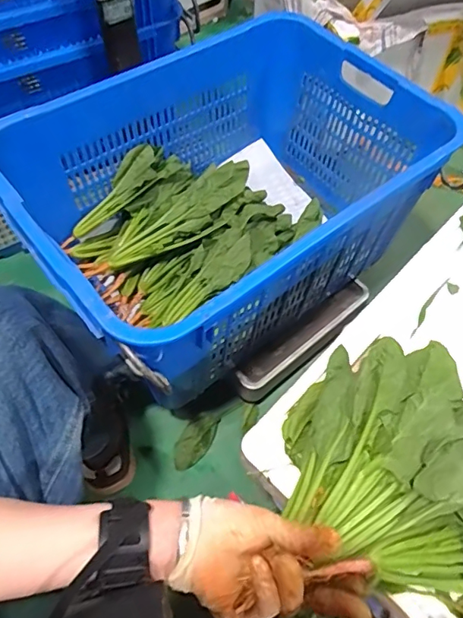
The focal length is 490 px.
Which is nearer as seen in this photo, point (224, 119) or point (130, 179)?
point (130, 179)

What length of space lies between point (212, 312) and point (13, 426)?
0.212m

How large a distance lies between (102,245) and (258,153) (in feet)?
1.259

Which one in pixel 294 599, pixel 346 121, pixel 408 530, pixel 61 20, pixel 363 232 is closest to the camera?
pixel 294 599

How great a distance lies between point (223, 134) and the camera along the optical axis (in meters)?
0.937

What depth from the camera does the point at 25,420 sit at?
1.360 feet

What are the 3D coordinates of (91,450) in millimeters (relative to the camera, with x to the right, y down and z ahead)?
(-182, 183, 654)

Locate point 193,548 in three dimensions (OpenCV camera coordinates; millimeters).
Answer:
(-27, 171, 359)

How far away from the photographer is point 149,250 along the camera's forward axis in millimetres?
777

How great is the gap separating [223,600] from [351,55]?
783mm

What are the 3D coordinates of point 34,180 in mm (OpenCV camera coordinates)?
(-295, -193, 738)

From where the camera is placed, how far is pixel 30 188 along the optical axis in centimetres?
74.0

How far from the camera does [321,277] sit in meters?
0.748

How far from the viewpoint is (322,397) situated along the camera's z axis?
0.485 meters

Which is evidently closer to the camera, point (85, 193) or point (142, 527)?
point (142, 527)

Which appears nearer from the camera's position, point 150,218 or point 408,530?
point 408,530

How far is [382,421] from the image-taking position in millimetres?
463

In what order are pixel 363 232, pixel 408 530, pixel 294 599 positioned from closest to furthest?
pixel 294 599 < pixel 408 530 < pixel 363 232

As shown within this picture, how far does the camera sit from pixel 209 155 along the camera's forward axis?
3.088 feet

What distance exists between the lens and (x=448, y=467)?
1.291 feet

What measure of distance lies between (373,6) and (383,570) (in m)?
0.962

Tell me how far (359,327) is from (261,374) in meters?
0.295

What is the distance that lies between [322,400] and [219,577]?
18.5 cm
